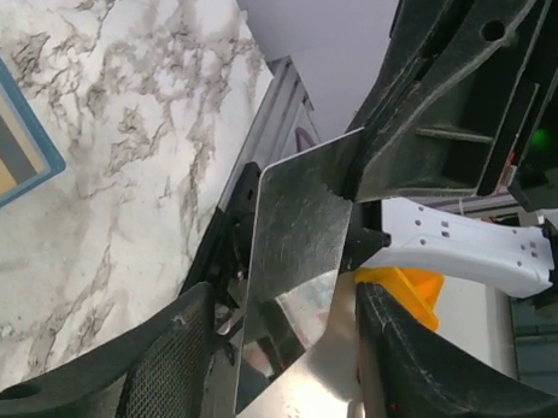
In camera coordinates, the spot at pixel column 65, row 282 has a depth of 34.1 centimeters.
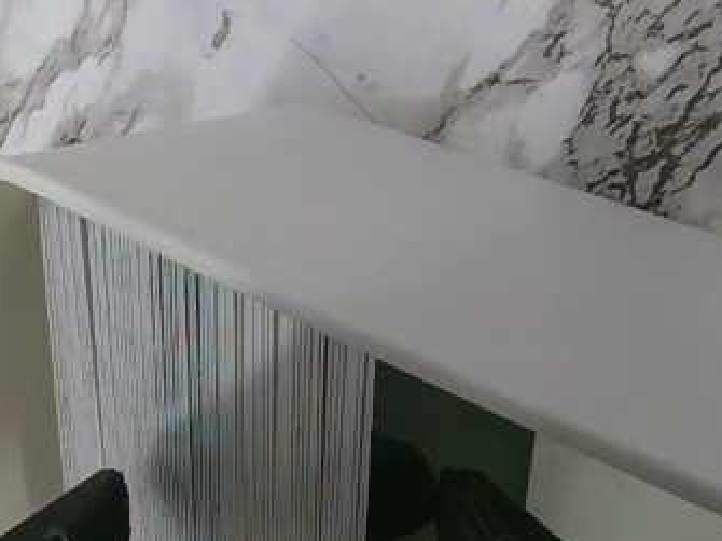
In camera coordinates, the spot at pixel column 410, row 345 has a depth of 9.4 centimeters.
